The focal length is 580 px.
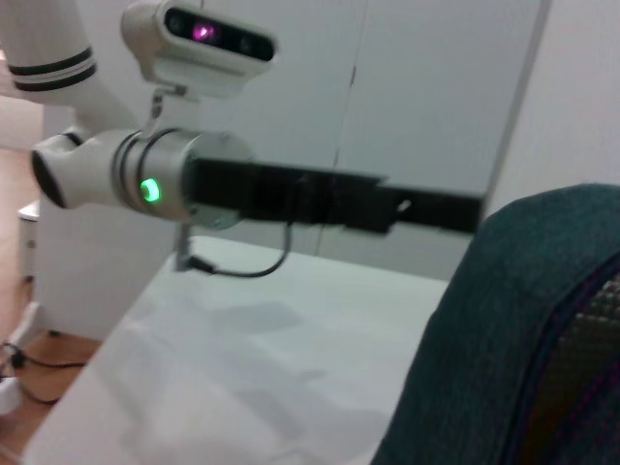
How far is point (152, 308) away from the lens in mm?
475

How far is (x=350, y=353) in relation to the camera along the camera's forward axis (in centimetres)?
47.4

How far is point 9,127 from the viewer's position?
138.07 inches

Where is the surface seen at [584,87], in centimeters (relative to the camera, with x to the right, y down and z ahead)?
(39.5, -21.6, 87.3)

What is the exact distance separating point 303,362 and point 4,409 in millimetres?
1339

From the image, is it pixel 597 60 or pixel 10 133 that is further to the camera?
pixel 10 133

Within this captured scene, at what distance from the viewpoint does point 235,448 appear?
34.1 centimetres

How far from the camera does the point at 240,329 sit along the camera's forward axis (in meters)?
0.473

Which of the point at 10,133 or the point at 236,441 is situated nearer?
the point at 236,441

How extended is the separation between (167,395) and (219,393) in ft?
0.110

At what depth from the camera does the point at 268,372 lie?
0.423 m

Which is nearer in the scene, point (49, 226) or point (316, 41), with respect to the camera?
point (316, 41)

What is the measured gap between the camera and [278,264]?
2.008 feet

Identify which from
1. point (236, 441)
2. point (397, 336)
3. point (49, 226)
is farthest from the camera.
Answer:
point (49, 226)

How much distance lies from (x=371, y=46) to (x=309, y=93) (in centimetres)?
14.3

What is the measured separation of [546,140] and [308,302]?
1.945 feet

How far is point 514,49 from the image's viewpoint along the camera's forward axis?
1025 mm

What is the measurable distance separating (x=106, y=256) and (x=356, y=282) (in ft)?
3.771

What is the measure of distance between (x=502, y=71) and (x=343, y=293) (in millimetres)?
640

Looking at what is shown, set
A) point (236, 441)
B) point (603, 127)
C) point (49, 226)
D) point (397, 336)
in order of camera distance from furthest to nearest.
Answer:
point (49, 226), point (603, 127), point (397, 336), point (236, 441)

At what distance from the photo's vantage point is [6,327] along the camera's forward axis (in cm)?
187.5

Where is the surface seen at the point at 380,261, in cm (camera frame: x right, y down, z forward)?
(13.1, 5.5, 120.4)

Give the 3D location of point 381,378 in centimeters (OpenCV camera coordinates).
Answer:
(4.9, 11.0, 44.7)
